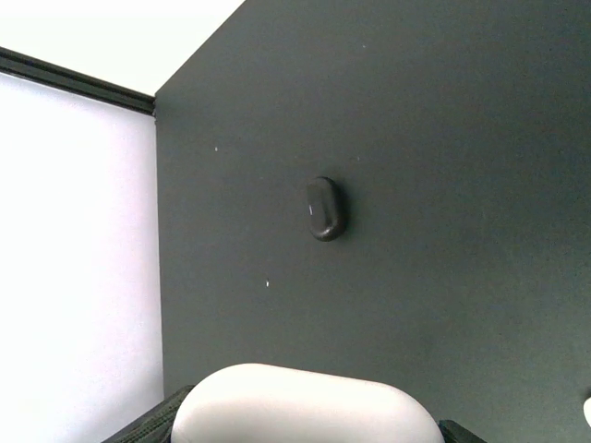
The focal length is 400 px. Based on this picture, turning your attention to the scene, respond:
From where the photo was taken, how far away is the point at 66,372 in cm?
61.3

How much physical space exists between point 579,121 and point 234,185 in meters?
0.393

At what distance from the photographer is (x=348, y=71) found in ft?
1.364

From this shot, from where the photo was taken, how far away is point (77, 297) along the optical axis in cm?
65.1

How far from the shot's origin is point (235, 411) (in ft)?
0.298

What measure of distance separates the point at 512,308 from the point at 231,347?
0.348 metres

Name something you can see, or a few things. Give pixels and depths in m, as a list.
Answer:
- charging case (302, 406): 0.092 m

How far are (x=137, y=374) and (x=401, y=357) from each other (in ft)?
1.698

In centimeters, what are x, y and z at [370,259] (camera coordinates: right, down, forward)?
(7.1, 3.6, 37.3)

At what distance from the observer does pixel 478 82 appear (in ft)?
1.032

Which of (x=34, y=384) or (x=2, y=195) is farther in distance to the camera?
(x=2, y=195)

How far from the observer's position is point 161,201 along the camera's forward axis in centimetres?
70.6

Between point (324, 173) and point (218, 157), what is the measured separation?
8.51 inches

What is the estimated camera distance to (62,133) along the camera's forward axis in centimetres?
70.6

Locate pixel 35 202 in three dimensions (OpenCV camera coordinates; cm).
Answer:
(-42.0, -3.1, 64.8)

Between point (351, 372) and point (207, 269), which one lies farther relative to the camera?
point (207, 269)

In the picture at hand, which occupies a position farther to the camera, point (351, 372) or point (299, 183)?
point (299, 183)

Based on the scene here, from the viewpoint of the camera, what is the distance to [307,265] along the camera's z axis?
1.414ft
